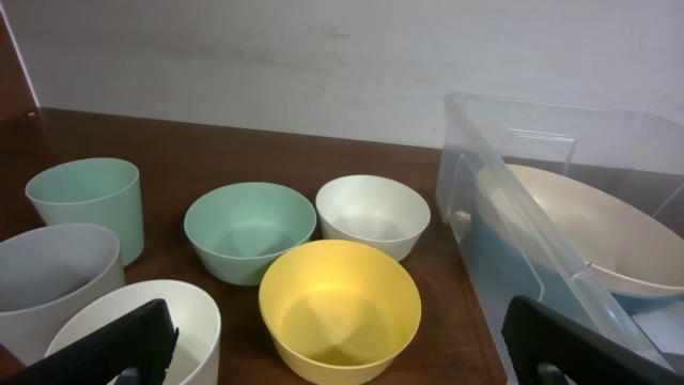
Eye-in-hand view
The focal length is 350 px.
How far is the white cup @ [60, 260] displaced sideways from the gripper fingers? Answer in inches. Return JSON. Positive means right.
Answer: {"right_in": -7.7}
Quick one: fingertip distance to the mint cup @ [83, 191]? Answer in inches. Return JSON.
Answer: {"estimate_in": 12.7}
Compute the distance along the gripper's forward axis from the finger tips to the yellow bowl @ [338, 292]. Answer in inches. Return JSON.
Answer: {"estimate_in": 6.6}
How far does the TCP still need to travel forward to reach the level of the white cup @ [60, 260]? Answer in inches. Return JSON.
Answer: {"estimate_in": 4.8}
